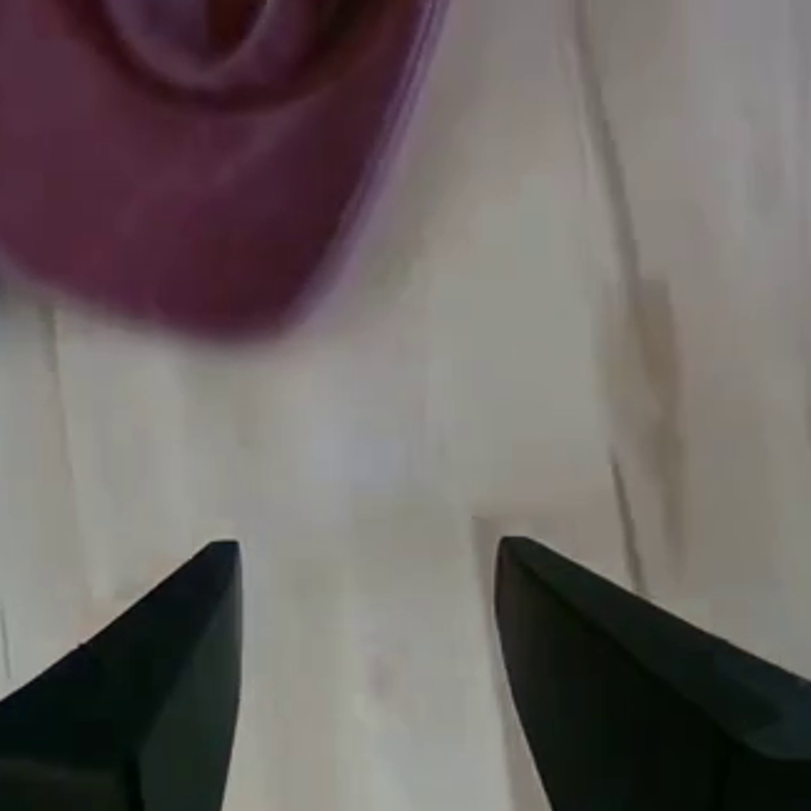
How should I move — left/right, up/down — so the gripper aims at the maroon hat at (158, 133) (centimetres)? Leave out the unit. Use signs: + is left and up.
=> (5.9, 6.1)
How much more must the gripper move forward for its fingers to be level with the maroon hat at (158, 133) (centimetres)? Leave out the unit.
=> 18.2
